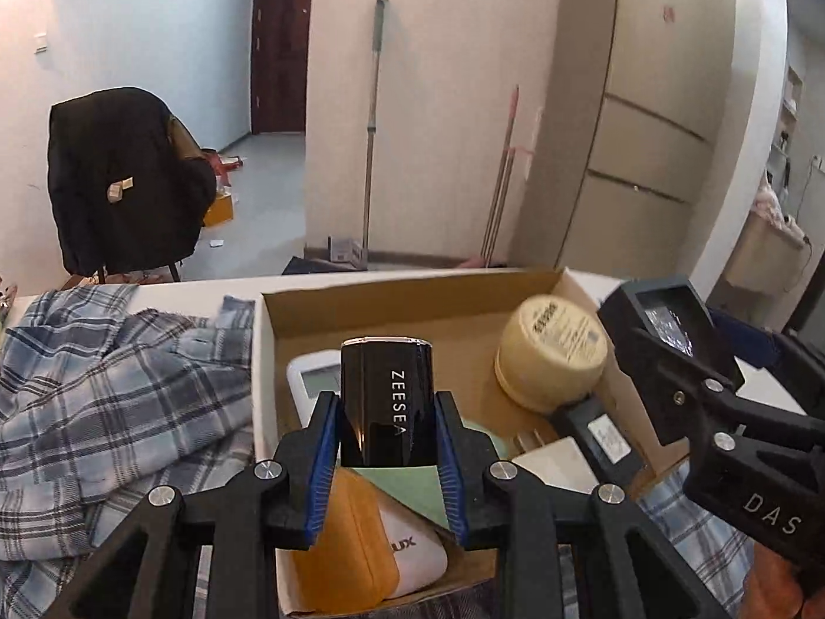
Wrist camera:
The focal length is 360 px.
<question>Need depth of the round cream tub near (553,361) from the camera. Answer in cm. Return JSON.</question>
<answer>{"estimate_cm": 19.1}</answer>
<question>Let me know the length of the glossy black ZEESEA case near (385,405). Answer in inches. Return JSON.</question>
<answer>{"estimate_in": 1.6}</answer>
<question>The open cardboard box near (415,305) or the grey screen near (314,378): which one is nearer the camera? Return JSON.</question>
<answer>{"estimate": "grey screen"}</answer>
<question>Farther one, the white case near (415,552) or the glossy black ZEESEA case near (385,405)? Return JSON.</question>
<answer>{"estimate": "white case"}</answer>
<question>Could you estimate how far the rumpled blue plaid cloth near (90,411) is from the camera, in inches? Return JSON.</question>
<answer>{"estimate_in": 6.4}</answer>
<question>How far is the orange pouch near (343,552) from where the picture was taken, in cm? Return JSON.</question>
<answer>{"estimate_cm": 11.6}</answer>
